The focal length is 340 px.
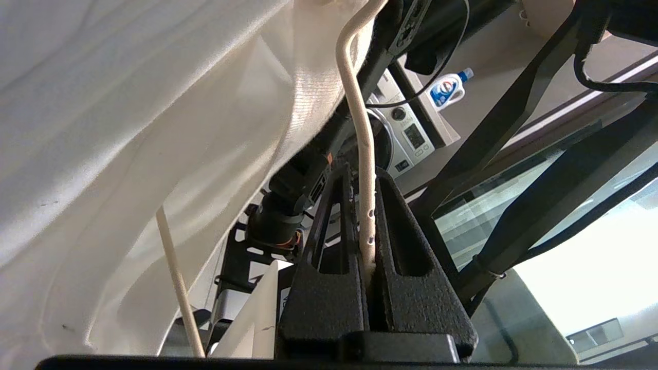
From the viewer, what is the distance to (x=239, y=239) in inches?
25.20

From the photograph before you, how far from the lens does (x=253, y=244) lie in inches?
23.81

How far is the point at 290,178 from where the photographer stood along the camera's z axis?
0.533 metres
